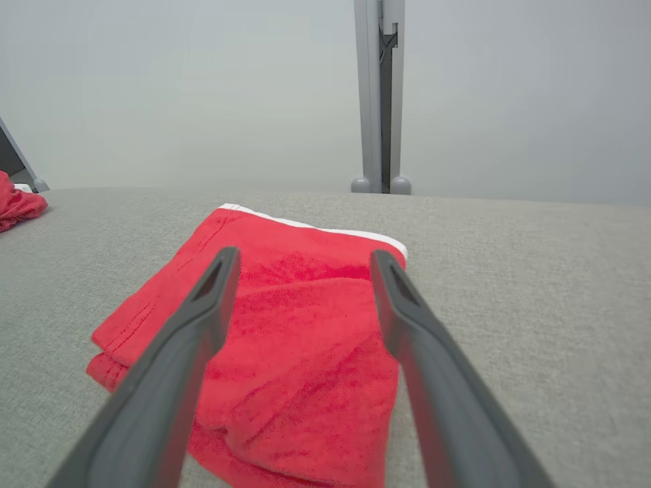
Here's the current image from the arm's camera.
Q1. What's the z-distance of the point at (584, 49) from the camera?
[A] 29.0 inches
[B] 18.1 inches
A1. B

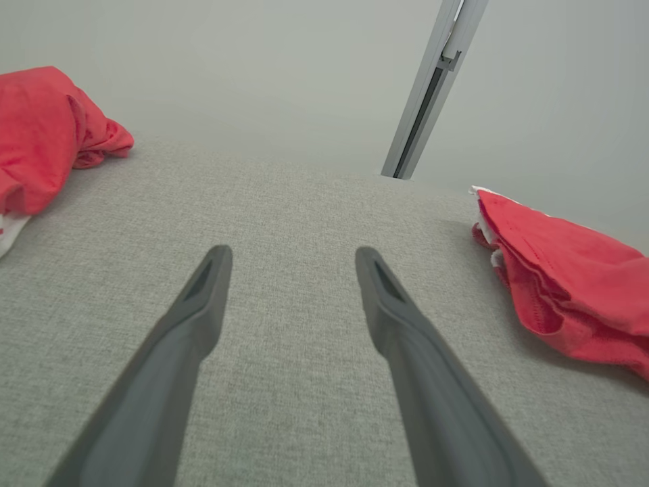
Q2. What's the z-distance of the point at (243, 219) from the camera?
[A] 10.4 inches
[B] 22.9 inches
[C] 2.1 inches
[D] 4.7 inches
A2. A

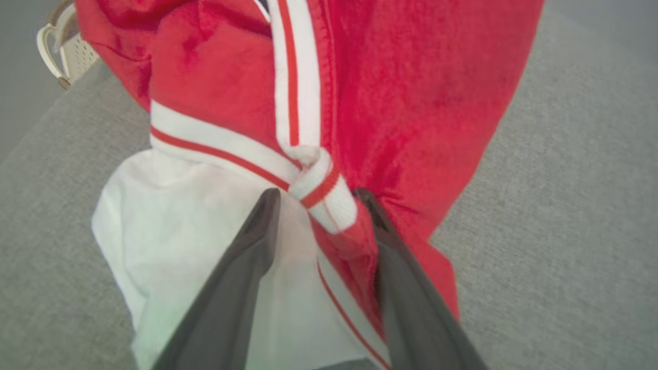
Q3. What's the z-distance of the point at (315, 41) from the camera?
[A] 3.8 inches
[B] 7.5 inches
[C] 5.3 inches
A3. A

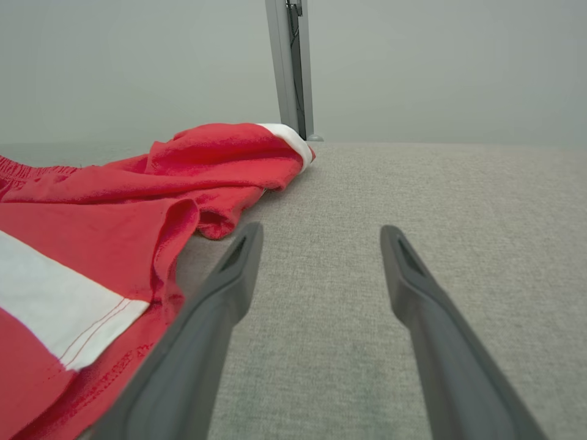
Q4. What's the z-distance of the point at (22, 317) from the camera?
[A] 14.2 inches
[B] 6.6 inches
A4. B

